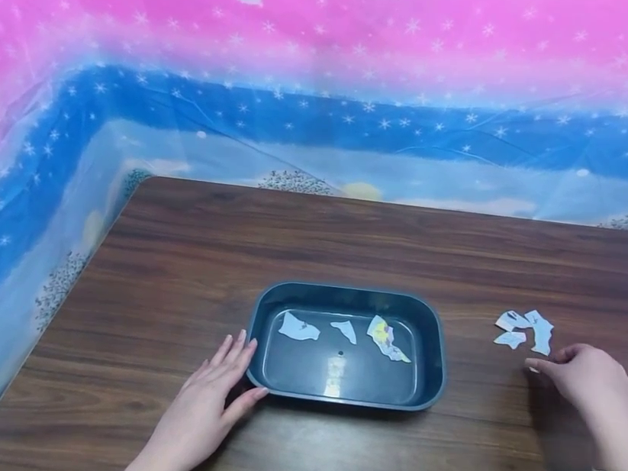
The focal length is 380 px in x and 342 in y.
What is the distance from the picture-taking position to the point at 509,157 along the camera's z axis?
0.62m

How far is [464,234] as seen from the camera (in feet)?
2.24

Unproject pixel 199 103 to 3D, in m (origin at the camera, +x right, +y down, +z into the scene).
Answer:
(-0.178, -0.228, 0.598)

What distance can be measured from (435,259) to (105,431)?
0.54 meters

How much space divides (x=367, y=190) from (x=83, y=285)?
49.9 centimetres

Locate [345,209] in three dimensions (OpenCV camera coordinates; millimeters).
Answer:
(58, -53, 711)

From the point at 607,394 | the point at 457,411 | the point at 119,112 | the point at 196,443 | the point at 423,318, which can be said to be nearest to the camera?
the point at 196,443

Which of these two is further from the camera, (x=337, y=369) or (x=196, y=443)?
(x=337, y=369)

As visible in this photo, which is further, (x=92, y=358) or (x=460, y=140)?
(x=460, y=140)

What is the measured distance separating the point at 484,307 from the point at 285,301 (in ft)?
1.00

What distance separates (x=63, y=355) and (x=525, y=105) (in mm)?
740

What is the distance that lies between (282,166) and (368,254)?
23.0cm

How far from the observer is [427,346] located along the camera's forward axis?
1.725 feet

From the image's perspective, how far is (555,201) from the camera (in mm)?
682

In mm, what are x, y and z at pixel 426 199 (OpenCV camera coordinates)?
(211, -74, 715)

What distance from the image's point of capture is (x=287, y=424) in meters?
0.46

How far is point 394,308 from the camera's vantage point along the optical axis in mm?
567

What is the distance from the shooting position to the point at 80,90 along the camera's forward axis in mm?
574

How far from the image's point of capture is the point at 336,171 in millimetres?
678

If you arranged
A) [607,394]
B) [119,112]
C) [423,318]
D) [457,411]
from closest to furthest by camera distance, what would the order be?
[607,394] < [457,411] < [423,318] < [119,112]

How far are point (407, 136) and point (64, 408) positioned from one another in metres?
0.62

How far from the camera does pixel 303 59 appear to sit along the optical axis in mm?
515

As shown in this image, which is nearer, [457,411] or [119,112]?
[457,411]
